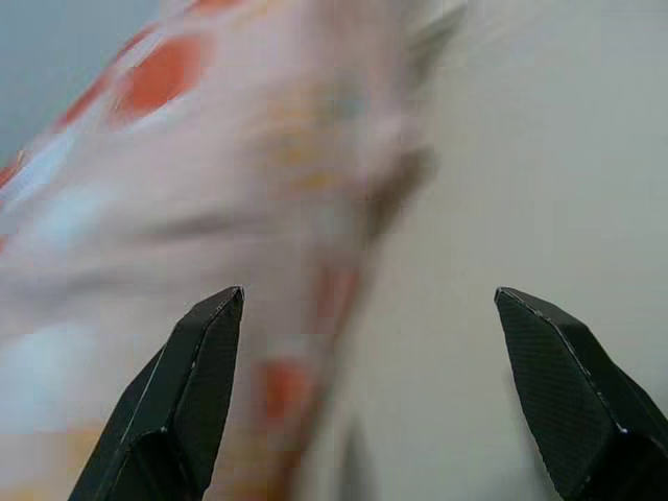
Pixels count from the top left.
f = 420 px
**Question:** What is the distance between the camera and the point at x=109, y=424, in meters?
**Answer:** Approximately 0.069 meters.

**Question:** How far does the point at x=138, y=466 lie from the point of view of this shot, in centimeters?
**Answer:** About 6.4 centimeters from the camera.

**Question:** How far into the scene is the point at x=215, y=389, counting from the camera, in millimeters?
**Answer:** Estimated at 85 millimeters.

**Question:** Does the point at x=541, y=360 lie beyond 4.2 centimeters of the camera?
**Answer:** yes

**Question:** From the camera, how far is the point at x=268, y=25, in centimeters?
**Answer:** The depth is 22.3 centimeters.

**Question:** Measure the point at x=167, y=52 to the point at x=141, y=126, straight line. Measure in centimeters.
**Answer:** 5.4 centimeters

